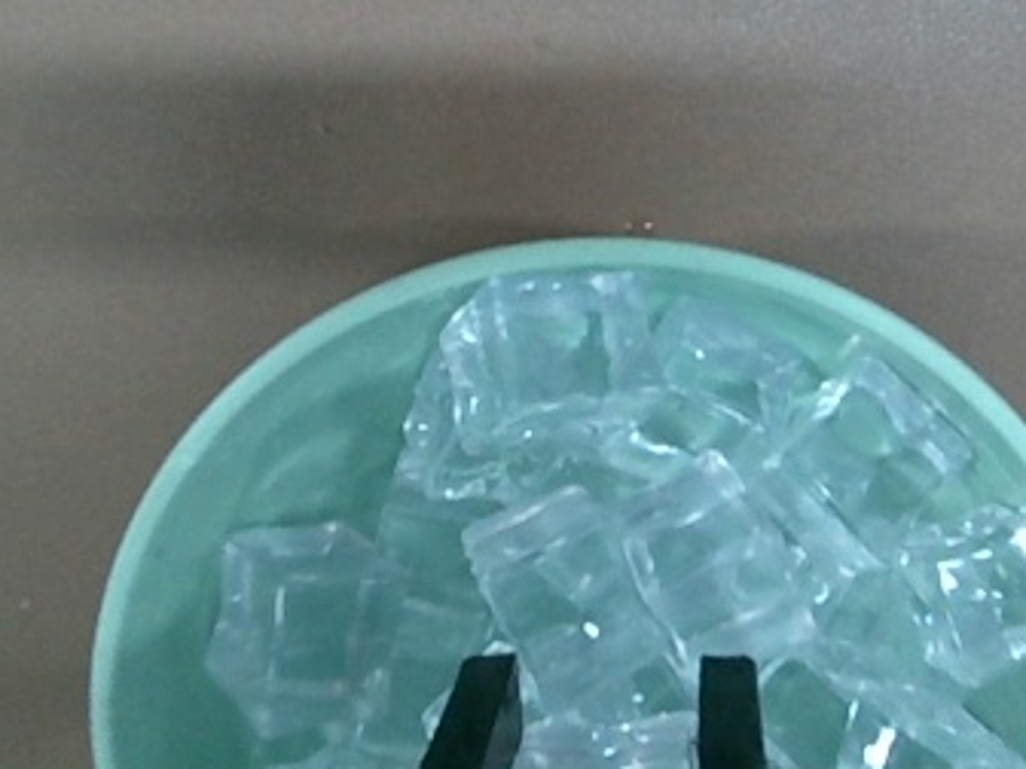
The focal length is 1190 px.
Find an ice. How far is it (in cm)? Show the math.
Location: (306, 614)
Edges: (285, 734), (320, 527)
Size in pixels = sqrt((320 - 285)**2 + (734 - 527)**2) = 210 px
True size ~ 3.1 cm
Distance = focal length * true size / size in pixels = 1190 * 3.1 / 210 = 17.6 cm
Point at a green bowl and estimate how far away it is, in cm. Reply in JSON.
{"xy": [294, 440], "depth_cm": 16.3}
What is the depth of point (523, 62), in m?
0.18
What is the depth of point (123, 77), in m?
0.18
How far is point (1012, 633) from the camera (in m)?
0.16
